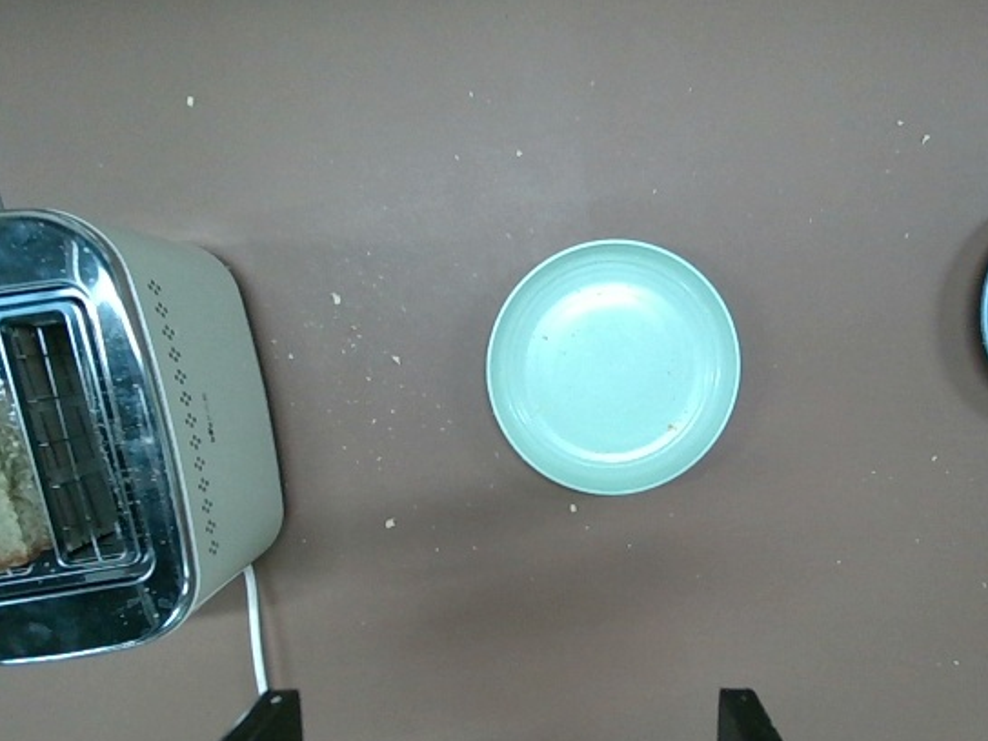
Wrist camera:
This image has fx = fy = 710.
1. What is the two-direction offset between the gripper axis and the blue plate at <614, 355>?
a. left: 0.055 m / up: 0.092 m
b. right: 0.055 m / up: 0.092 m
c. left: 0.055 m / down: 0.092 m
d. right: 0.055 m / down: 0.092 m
b
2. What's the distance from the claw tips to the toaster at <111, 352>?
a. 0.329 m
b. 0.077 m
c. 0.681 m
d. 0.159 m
a
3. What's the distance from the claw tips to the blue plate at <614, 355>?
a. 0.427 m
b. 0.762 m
a
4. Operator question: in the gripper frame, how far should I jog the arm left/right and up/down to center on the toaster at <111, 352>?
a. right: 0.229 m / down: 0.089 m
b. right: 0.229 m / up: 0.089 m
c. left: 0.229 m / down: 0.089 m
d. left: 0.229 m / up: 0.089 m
d
